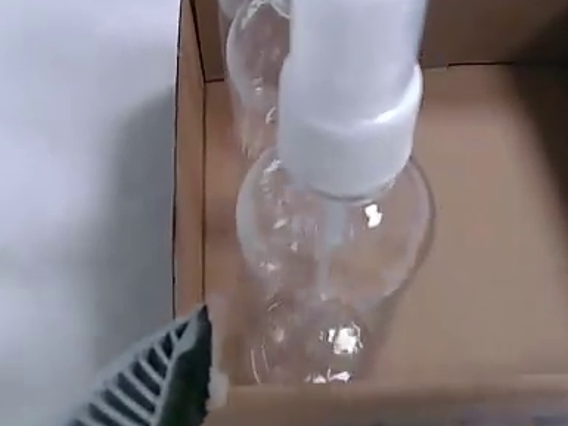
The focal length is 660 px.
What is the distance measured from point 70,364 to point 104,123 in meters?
0.096

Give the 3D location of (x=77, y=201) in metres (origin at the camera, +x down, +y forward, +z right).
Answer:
(-0.004, 0.238, -0.075)

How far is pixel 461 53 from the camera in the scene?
0.882 ft

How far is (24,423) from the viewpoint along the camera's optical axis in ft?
0.654

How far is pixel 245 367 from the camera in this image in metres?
0.206

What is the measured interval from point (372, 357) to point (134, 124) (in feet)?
0.413

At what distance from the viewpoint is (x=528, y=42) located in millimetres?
265

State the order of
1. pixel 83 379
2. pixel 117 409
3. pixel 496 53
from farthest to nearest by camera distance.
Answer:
pixel 496 53, pixel 83 379, pixel 117 409

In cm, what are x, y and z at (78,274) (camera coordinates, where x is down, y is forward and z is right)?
(2.1, 22.3, -6.9)

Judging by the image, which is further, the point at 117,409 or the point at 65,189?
the point at 65,189

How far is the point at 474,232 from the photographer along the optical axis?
230mm

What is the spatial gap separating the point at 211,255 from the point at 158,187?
34 mm

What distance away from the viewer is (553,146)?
0.247 metres

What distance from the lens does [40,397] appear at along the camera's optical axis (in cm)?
20.3

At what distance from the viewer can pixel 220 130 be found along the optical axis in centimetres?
25.5

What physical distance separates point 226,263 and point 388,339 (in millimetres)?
59

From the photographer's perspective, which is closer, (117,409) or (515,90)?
(117,409)

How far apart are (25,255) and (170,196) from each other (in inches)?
2.10

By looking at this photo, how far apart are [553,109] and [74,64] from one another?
0.192 m

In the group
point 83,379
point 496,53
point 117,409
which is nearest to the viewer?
point 117,409

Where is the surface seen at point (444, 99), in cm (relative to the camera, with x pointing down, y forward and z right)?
(-4.4, 25.8, 6.2)

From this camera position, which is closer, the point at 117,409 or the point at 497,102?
the point at 117,409

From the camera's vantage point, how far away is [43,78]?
0.889 ft
